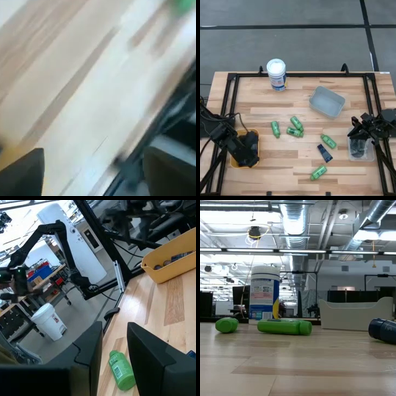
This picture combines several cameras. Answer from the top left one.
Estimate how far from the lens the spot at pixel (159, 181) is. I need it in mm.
91 millimetres
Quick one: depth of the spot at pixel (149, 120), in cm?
36.0 centimetres
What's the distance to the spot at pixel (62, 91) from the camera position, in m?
0.274 metres
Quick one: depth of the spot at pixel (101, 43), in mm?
298 millimetres
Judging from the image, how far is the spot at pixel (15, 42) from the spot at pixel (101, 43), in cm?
10.7 centimetres
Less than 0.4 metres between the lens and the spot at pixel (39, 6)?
yes
